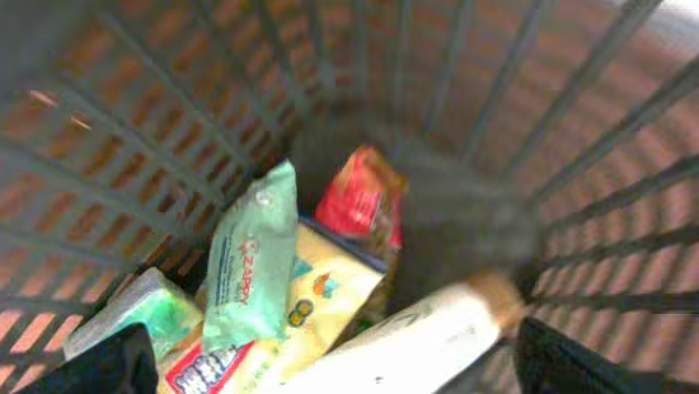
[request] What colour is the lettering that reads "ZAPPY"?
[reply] Red
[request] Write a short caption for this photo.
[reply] Several colourful packets lie at the bottom of a slatted plastic basket.
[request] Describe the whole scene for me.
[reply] The camera looks down into a dark basket with slatted sides, with a brownish surface showing through the gaps. Inside are a pale green packet, a yellow one with printed pictures, a red one, a smaller green and white one, and a long whitish item. Dark, blurry shapes show at the bottom corners of the view, probably parts of the gripper.
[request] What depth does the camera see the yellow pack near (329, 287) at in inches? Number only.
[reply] 11.6
